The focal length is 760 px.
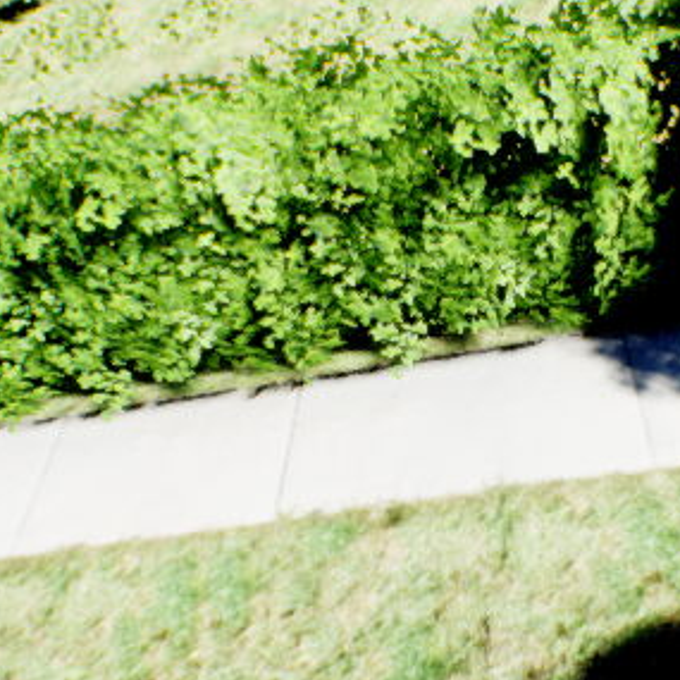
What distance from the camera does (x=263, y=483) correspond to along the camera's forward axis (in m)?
4.86

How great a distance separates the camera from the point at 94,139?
5103 millimetres

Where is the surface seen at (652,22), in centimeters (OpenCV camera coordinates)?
(172, -172, 417)

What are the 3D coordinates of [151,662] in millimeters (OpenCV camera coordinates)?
(-986, 1744, 4165)

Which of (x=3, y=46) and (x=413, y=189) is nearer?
(x=413, y=189)

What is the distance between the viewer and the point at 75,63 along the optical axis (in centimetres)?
1199

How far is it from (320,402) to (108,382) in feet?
4.96

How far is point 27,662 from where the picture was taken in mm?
4452

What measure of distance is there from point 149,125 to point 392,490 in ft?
8.67

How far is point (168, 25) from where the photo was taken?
11.9m

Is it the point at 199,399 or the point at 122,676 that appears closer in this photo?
the point at 122,676

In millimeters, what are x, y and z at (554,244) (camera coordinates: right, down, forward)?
(1292, -558, 4496)

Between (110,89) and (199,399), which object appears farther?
(110,89)

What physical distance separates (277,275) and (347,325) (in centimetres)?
64

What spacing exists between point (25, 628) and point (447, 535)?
251 centimetres

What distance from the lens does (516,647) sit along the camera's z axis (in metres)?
3.48

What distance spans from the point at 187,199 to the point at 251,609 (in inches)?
92.6

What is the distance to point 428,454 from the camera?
4.58 m

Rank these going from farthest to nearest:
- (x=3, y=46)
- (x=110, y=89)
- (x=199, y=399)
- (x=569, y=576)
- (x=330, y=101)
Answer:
(x=3, y=46), (x=110, y=89), (x=199, y=399), (x=330, y=101), (x=569, y=576)

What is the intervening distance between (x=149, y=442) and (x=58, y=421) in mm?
879

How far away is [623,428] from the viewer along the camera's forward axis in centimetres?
423

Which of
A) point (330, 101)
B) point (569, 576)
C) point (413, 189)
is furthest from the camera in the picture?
point (330, 101)

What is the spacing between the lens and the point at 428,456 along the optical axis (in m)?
4.57
